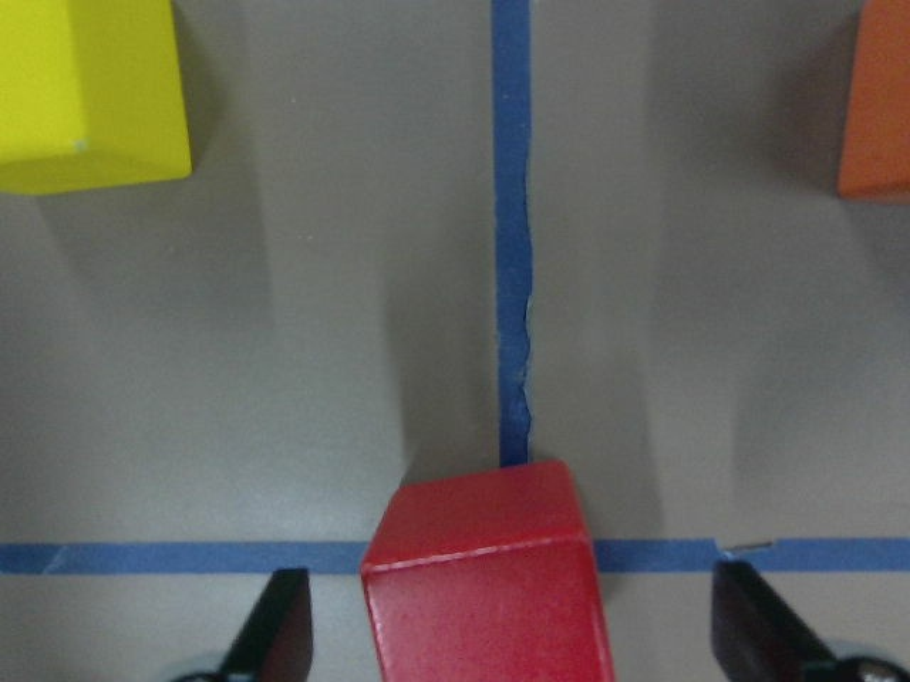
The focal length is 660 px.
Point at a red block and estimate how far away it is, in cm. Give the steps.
Pixel: (478, 571)
Edges: (368, 607), (595, 568)
Apparent size = sqrt((595 - 368)**2 + (607 - 568)**2) = 230 px
Actual size ~ 4.8 cm
Depth = focal length * actual size / apparent size = 660 * 4.8 / 230 = 13.8 cm
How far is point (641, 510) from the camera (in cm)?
18.3
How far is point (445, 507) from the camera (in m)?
0.163
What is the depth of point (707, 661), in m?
0.188
